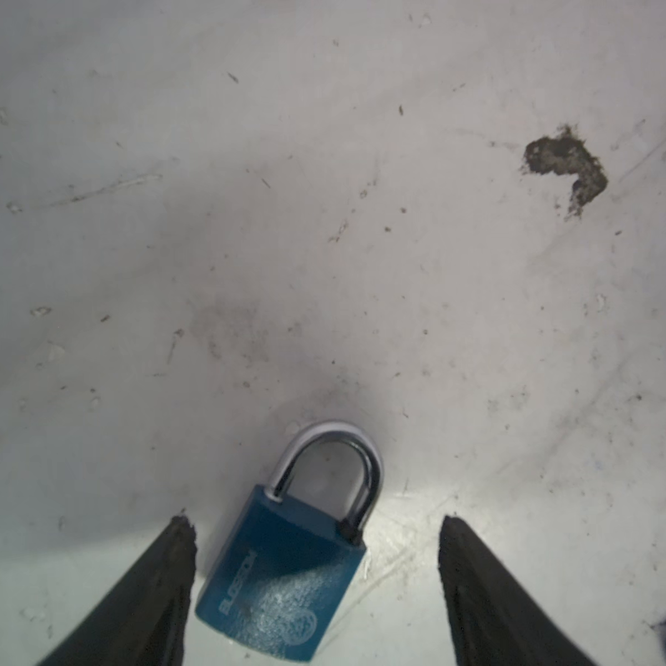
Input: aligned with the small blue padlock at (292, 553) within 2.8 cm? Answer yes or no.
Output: yes
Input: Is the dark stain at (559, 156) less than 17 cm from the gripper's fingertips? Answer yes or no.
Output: yes
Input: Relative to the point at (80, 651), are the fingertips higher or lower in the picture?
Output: higher
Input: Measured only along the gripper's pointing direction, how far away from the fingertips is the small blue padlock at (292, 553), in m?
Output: 0.005
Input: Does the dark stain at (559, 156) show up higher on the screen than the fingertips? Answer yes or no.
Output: yes
